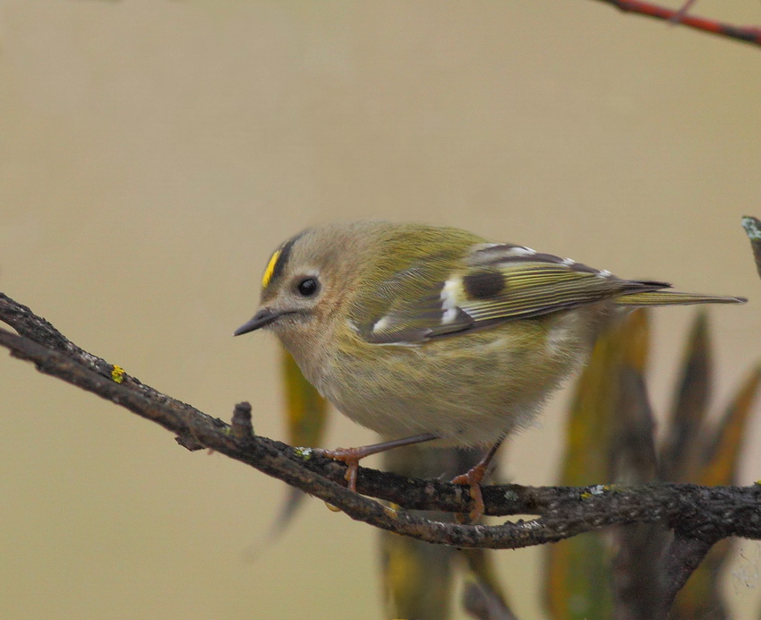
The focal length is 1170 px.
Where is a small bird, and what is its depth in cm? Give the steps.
Location: (439, 329)
Edges: (242, 325), (743, 300)
Size in the image = sqrt((743 - 242)**2 + (325 - 300)**2) = 502 px
True size ~ 8.7 cm
Distance = focal length * true size / size in the image = 1170 * 8.7 / 502 = 20.3 cm
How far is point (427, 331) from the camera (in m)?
0.201
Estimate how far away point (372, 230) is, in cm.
23.2
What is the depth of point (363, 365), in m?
0.200
